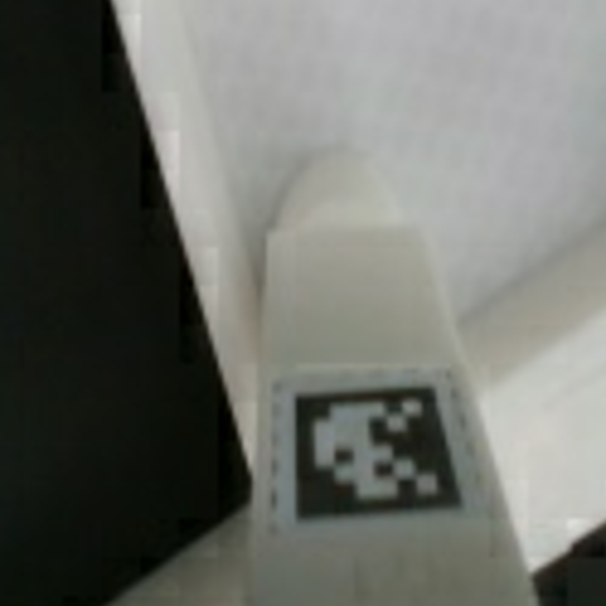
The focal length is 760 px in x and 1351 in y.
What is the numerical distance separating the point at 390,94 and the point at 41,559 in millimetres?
112

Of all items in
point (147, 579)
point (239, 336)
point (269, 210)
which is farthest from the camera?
point (147, 579)

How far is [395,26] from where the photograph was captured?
0.172m

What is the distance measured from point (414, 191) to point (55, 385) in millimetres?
92

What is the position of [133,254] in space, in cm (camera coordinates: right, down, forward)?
(-4.0, -0.6, 18.5)

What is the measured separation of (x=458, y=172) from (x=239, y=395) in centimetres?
5.9

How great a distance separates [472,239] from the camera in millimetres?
181

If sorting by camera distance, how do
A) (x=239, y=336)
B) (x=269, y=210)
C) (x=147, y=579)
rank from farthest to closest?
1. (x=147, y=579)
2. (x=269, y=210)
3. (x=239, y=336)

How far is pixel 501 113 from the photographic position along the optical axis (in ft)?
0.574

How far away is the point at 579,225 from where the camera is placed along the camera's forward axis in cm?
18.0

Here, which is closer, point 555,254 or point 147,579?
point 555,254

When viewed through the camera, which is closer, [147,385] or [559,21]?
[559,21]

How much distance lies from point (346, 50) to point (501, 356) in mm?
52

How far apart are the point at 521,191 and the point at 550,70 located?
1.7 cm

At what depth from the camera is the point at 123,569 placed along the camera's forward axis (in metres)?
0.202

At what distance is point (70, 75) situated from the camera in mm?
177

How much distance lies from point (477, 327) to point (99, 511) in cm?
9.9

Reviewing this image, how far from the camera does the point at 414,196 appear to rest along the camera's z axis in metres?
0.179

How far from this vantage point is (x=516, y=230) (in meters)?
0.180

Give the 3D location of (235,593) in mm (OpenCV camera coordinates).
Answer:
(-16, 38, 178)

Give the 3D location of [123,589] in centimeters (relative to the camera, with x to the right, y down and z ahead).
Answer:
(-4.7, 4.2, 20.3)

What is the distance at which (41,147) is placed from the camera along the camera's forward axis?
0.181 meters
